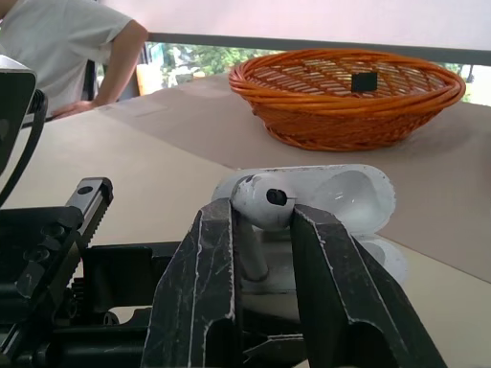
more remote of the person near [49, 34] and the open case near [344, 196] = The person
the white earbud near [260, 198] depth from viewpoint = 10 centimeters
